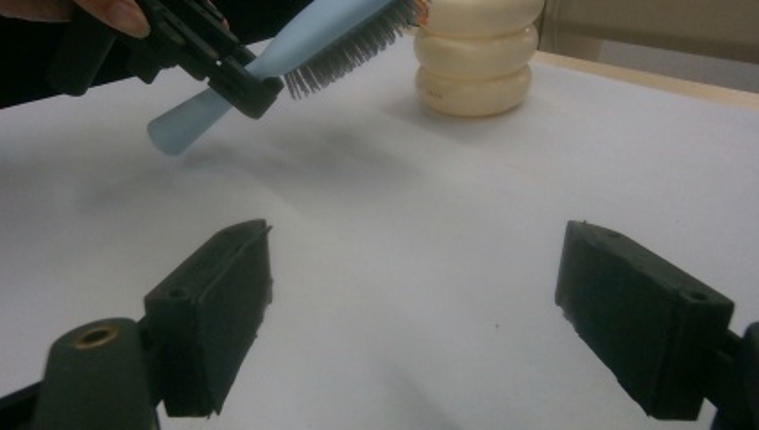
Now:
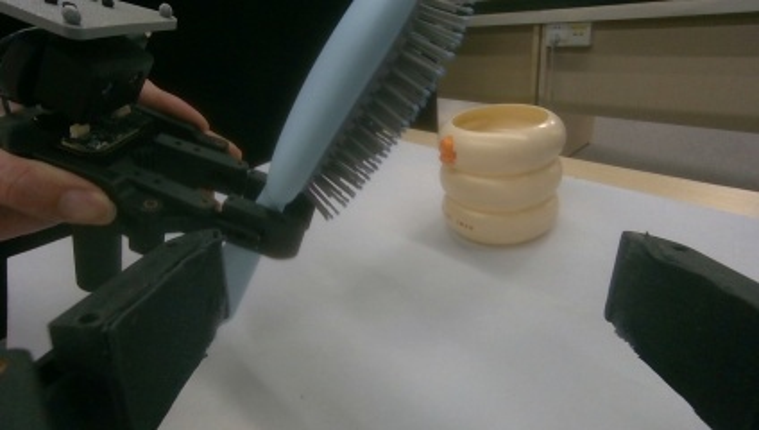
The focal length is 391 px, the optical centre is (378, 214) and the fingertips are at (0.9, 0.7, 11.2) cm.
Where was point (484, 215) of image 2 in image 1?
[453, 83]
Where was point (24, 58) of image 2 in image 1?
out of view
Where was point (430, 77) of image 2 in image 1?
out of view
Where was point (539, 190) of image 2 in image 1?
[511, 59]
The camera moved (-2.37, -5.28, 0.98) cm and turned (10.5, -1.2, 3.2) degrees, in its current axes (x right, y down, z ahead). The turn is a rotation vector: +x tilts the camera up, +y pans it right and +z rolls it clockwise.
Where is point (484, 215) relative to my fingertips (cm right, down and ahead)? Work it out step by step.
Match in image 1: (453, 83)
Lens distortion: small
Without the rotation = (453, 83) rotated by (-10.5, 1.2, -3.2) degrees = (453, 155)
Parallax in y = 155 − 215 = -60 px
Pixels from centre = 155 − 214 = -59 px
Depth = (focal length × move down − pixels from centre × move ahead) ÷ parallax = (391 × (-5.28) − (-59) × 0.98) ÷ (-60) = (-2064.48 − (-57.82)) ÷ (-60) = -2006.66 ÷ (-60) = 33.4 cm
Right of the camera = (x − centre x) × depth ÷ focal length = (484 − 378) × 33.4 ÷ 391 = 9.1 cm
Down from the camera = (y − centre y) × depth ÷ focal length = (215 − 214) × 33.4 ÷ 391 = 0.1 cm
From the fingertips = (right, down, depth) − fingertips = (9.1, 0.1, 33.4) − (0.9, 0.7, 11.2) = (8.2, -0.6, 22.2) cm
Between the fingers? no
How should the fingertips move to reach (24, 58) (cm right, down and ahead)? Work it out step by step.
Match in image 1: out of view, so can't triangulate
Depth ≈ 14.7 cm
Right of the camera ≈ -13.5 cm
Down from the camera ≈ -5.9 cm
From the fingertips = (right, down, depth) − fingertips = (-13.5, -5.9, 14.7) − (0.9, 0.7, 11.2) = (-14.4, -6.6, 3.5) cm
Between the fingers? no
